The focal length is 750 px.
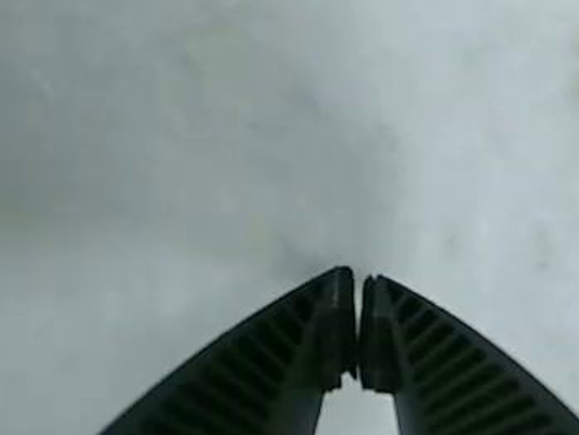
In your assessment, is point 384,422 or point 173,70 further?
point 384,422

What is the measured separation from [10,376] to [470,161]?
0.09 meters

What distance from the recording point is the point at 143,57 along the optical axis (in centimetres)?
11.6

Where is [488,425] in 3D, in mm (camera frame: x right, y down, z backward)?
(24, 25, -92)

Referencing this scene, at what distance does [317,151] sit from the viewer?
12.0 centimetres

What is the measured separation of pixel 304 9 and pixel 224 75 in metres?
0.02

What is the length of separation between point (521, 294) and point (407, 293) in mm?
24

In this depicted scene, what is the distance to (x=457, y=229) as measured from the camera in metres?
0.12

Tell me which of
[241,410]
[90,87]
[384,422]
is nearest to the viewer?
[241,410]

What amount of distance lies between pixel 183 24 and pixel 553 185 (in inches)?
2.49

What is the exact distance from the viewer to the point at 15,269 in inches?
5.35

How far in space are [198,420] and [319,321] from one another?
0.03 metres

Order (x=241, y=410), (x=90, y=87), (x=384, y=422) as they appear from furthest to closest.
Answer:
(x=384, y=422) > (x=90, y=87) > (x=241, y=410)

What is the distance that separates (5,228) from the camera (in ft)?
0.43

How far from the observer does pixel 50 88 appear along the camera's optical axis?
120 mm

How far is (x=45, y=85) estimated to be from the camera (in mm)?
120

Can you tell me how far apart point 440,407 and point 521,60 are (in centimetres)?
5.2

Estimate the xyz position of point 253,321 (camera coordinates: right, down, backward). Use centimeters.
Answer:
(-0.5, 1.5, -11.4)

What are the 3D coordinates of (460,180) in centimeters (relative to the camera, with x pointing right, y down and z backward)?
(2.8, -0.6, -12.0)

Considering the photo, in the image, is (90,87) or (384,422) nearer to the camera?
(90,87)

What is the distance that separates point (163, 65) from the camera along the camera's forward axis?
0.12 metres

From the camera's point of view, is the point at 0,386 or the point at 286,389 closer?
the point at 286,389

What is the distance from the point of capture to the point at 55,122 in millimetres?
123
